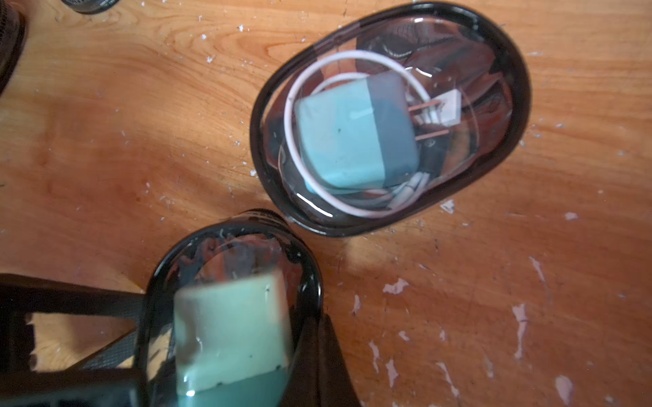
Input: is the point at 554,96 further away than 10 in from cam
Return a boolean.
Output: false
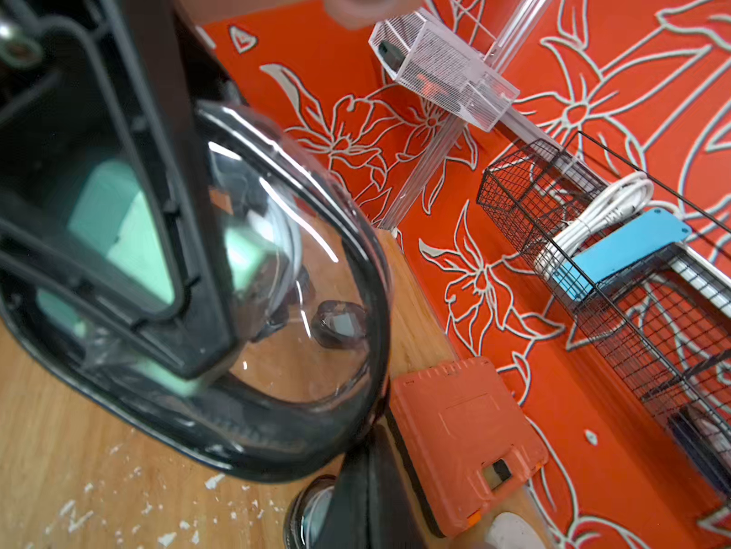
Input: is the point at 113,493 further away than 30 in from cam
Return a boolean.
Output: false
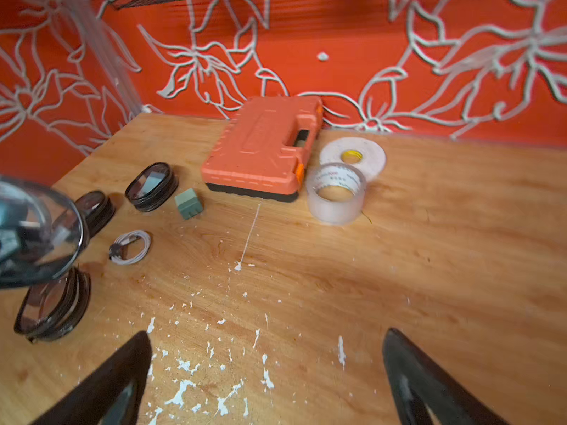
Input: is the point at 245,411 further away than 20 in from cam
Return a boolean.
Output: false
